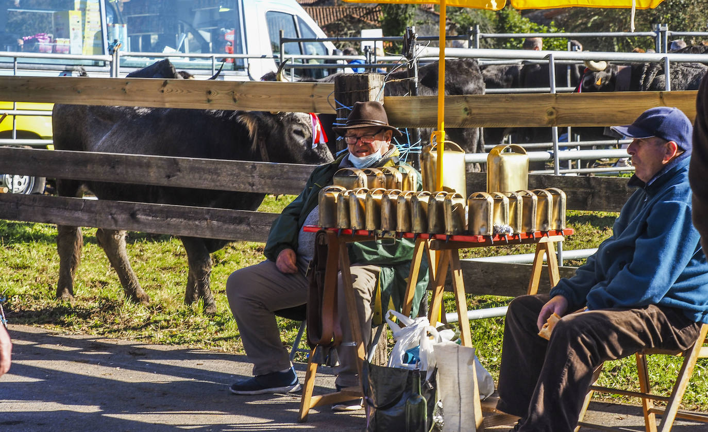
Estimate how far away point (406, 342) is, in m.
6.539
